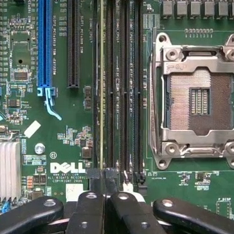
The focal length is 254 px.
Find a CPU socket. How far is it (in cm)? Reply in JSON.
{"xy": [200, 101], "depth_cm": 19.1}
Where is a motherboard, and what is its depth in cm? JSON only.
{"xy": [50, 147], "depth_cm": 19.1}
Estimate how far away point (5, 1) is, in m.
0.19
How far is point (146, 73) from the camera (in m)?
0.19
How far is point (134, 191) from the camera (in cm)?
18.4
